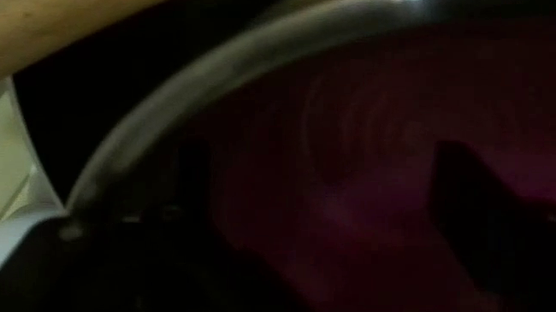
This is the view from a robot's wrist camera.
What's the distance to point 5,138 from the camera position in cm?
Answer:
Around 42.1 cm
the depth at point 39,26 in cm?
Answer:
Around 13.3 cm
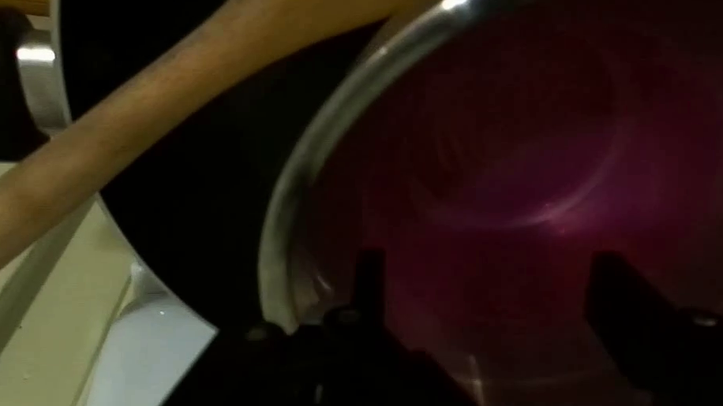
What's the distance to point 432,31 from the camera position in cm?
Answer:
Around 11.7 cm
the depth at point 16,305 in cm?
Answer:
Around 38.9 cm
